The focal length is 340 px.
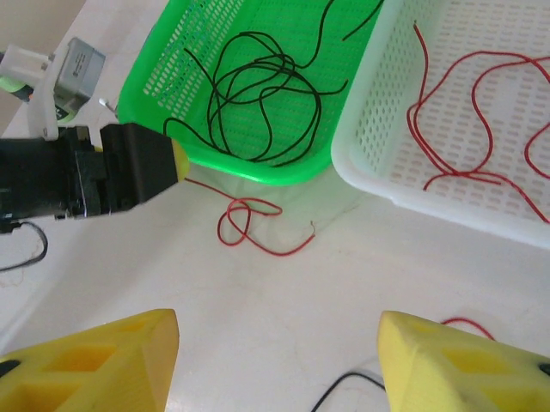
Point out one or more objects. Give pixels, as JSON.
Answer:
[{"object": "white basket", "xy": [378, 172]}]

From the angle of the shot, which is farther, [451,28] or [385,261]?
[451,28]

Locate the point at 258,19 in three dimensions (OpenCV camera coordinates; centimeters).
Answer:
(-2.2, -27.0, 48.5)

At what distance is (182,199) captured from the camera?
1.412 feet

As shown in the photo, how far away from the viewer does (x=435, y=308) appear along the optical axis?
31.8cm

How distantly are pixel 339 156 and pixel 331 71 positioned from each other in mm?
194

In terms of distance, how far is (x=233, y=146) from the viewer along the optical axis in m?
0.428

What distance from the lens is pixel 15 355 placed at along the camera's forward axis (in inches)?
2.63

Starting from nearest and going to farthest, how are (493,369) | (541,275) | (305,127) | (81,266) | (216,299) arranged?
1. (493,369)
2. (541,275)
3. (216,299)
4. (305,127)
5. (81,266)

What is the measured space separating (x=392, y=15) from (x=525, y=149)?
185 millimetres

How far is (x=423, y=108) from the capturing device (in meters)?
0.374

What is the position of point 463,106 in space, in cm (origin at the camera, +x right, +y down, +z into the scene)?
(20.7, -10.9, 36.4)

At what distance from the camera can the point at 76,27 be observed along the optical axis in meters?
0.605

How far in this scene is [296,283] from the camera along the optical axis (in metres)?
0.360

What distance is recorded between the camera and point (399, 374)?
0.079 metres

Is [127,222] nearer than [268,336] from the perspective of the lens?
No

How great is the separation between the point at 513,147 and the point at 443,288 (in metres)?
0.160

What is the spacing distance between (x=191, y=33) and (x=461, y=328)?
0.450m
